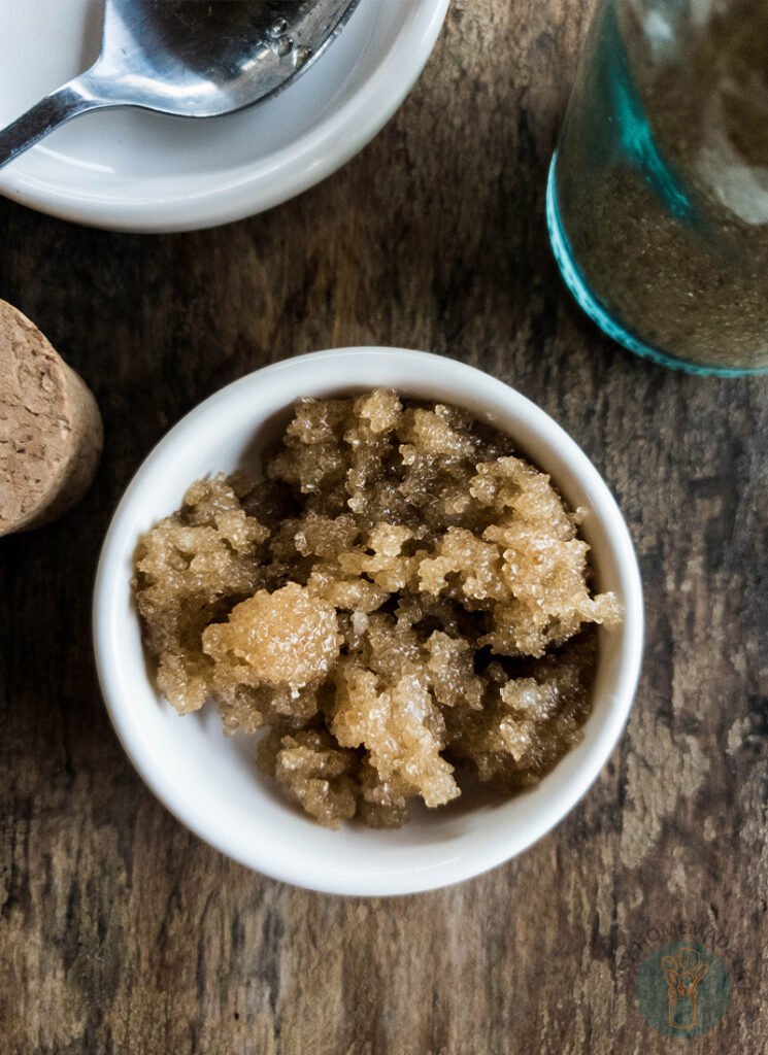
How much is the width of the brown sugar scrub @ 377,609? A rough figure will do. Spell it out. Sixty-five millimetres
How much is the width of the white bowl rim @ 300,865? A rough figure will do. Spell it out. Seventy-four millimetres
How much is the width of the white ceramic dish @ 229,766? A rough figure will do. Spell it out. Seventy-five millimetres
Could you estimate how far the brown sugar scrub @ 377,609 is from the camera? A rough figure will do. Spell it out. Two hundred two millimetres
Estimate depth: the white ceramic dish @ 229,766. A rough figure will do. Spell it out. Two hundred six millimetres
